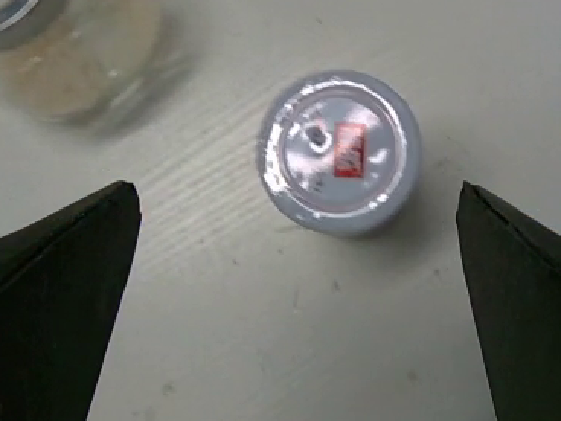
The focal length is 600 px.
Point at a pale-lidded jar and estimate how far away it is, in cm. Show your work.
Pixel: (339, 151)
Edge pixels: (339, 70), (339, 235)
Apparent size = 235 - 70 = 165 px
Actual size ≈ 6.1 cm
Depth = focal length × actual size / apparent size = 600 × 6.1 / 165 = 22.2 cm
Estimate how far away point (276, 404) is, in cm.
29.3
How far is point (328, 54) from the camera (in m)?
0.325
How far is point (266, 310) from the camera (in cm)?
30.3
